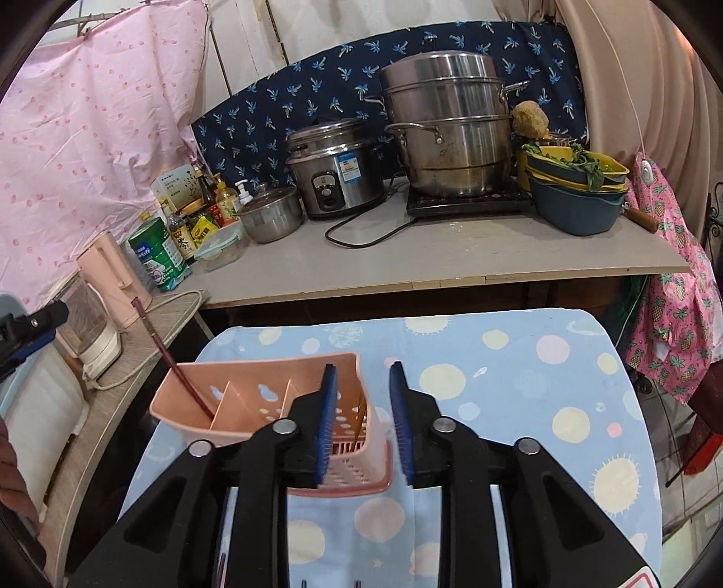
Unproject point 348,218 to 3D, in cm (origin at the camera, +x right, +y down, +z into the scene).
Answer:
(-4.0, -22.5, 71.8)

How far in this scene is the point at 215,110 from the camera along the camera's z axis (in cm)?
78.8

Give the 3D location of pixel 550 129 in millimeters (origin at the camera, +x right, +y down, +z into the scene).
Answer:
(554, -517, 569)

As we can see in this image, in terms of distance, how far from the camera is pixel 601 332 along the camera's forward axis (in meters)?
0.29

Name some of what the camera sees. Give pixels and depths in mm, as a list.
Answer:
- chopstick (172, 363): 216 mm

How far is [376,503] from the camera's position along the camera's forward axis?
0.710 ft

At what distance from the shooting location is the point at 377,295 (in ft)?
1.53

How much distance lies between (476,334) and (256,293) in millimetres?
412

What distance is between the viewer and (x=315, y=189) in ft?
2.21

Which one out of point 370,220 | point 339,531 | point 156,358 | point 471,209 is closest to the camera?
point 339,531

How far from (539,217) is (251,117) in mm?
993

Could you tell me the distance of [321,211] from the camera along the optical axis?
2.354 ft

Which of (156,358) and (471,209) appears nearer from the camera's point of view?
(156,358)

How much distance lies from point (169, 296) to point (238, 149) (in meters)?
0.67

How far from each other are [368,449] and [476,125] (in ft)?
1.81

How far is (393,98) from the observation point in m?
0.47

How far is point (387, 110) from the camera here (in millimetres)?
518

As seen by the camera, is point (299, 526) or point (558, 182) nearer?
point (299, 526)
